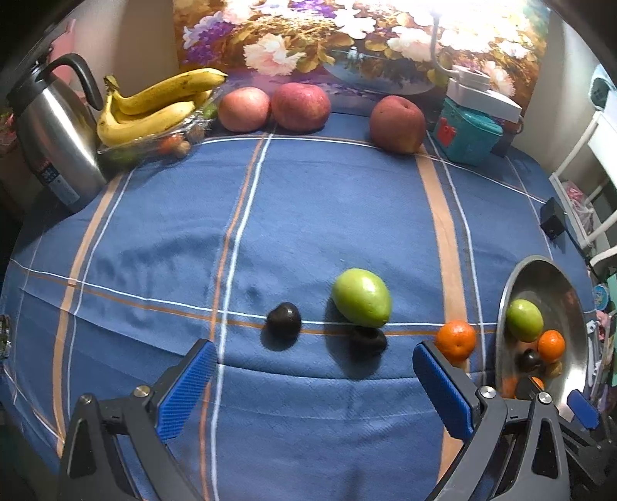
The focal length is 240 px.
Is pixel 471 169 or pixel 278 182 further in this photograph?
pixel 471 169

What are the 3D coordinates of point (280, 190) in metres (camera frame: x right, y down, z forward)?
(-0.032, -0.083, 0.232)

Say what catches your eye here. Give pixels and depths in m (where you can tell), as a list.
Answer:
- teal box [468,135]: 0.227 m
- blue cloth [309,208]: 0.224 m
- larger green fruit [361,296]: 0.154 m
- dark plum [368,340]: 0.162 m
- kettle [54,135]

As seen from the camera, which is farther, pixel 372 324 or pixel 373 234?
pixel 373 234

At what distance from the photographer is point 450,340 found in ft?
0.511

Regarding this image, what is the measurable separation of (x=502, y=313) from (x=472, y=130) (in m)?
0.235

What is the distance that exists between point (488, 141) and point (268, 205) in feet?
1.027

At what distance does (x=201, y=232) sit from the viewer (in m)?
0.210

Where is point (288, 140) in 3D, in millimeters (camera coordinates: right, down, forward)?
(-30, -166, 266)

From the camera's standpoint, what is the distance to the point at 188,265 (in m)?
0.197

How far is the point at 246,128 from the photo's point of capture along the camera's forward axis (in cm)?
26.6

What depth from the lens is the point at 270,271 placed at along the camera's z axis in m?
0.198

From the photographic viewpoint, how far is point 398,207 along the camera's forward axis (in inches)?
8.96

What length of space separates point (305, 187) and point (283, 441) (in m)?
0.234

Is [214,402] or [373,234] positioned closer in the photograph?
[214,402]

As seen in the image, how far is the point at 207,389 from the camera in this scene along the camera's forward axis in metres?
0.157

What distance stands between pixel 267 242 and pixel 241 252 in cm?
2.5

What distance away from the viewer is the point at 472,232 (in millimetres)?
222
